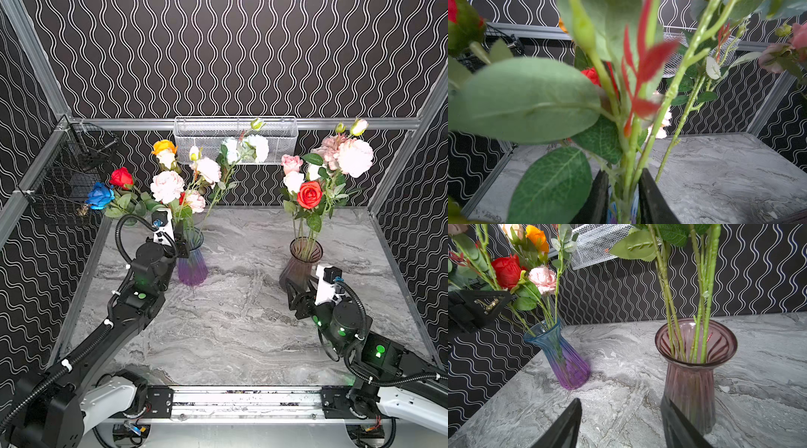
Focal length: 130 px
If the gripper moves 10 cm in the direction it points, is it still short of the pink vase at <691, 379>, or not?
A) Yes
B) No
Answer: B
The pink vase at <691, 379> sideways from the fingers: how far?
A) 10.0 cm right
B) 10.0 cm left
Answer: A
